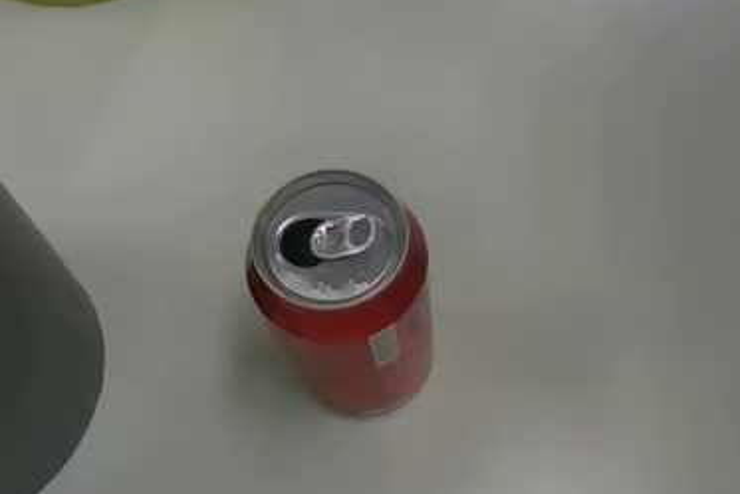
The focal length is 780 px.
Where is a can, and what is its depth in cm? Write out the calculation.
Location: (340, 294)
Edge pixels: (253, 298), (426, 289)
Apparent size = sqrt((426 - 253)^2 + (298 - 289)^2) = 173 px
Actual size: about 6.1 cm
Distance from the camera = focal length * actual size / apparent size = 780 * 6.1 / 173 = 27.5 cm
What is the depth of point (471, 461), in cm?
37.3
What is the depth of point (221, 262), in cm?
40.5
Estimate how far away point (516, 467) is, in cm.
37.3
